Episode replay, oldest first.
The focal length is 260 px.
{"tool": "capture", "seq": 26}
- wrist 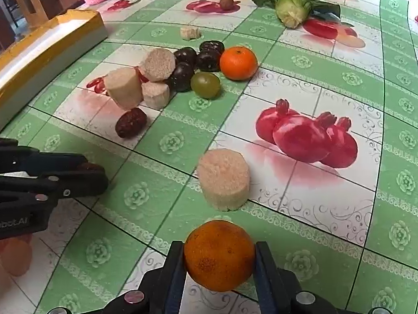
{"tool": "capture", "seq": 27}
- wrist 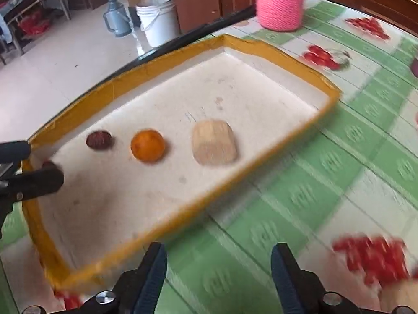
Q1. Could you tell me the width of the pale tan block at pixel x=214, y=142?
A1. 0.039 metres

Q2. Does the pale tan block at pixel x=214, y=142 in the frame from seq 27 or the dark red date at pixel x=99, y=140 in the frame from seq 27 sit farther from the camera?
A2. The dark red date

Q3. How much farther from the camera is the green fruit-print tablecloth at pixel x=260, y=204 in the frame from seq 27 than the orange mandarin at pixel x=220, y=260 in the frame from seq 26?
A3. 0.114 metres

